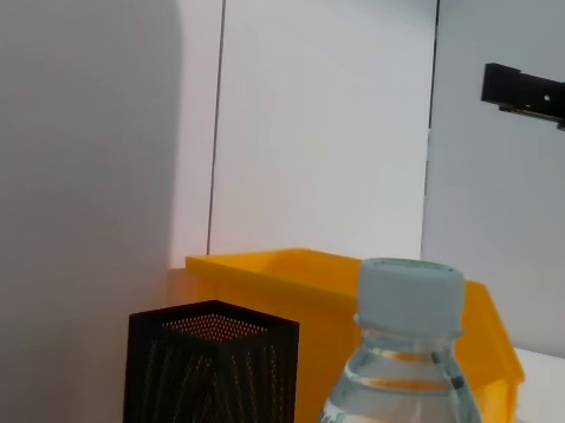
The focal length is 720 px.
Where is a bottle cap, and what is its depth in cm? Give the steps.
Pixel: (408, 295)
Edge pixels: (358, 293), (463, 301)
Apparent size = sqrt((463 - 358)^2 + (301 - 293)^2) = 105 px
Real size: about 3.1 cm
Depth = focal length * real size / apparent size = 720 * 3.1 / 105 = 21.3 cm
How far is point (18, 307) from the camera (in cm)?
47.0
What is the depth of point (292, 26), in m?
0.678
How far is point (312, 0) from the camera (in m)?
0.701
